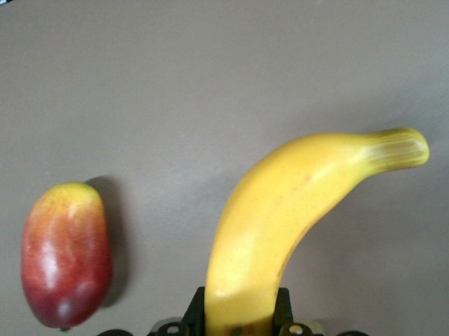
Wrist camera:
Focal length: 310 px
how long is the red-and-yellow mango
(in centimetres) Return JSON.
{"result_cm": 11.3}
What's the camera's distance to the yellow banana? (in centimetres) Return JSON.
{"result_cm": 12.2}
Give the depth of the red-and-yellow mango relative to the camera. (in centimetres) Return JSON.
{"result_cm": 23.2}
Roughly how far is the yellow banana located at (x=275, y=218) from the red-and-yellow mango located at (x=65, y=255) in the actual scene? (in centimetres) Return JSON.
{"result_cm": 19.0}
